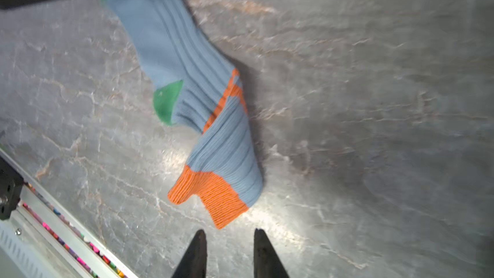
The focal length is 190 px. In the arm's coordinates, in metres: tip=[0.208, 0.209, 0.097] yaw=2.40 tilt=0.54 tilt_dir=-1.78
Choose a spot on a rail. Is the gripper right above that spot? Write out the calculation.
Rail: at (70, 233)
Spot straight below the gripper: (255, 195)
Offset right in the image ≈ -0.250 m
Offset up in the image ≈ -0.077 m
Image right, in the arm's axes = (cos(yaw), sin(yaw)) = (cos(2.40), sin(2.40)) = (-0.737, 0.675)
Image up, in the arm's axes = (-sin(yaw), cos(yaw)) = (-0.675, -0.737)
Move = offset right · image right + offset up · image up = -0.250 · (-0.737, 0.675) + (-0.077) · (-0.675, -0.737) = (0.236, -0.112) m
Goal = tip + move = (0.208, 0.209) + (0.236, -0.112) = (0.444, 0.097) m
Length of the move = √(0.236² + (-0.112)²) = 0.261 m
Lined up (within 0.02 m)? 0.261 ≥ 0.02, so no
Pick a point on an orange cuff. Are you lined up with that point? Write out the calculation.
Orange cuff: at (214, 195)
Spot straight below the gripper: (255, 195)
Offset right in the image ≈ -0.037 m
Offset up in the image ≈ -0.003 m
Image right, in the arm's axes = (cos(yaw), sin(yaw)) = (cos(2.40), sin(2.40)) = (-0.737, 0.675)
Image up, in the arm's axes = (-sin(yaw), cos(yaw)) = (-0.675, -0.737)
Move = offset right · image right + offset up · image up = -0.037 · (-0.737, 0.675) + (-0.003) · (-0.675, -0.737) = (0.029, -0.023) m
Goal = tip + move = (0.208, 0.209) + (0.029, -0.023) = (0.237, 0.186) m
Length of the move = √(0.029² + (-0.023)²) = 0.037 m
Lined up (within 0.02 m)? 0.037 ≥ 0.02, so no
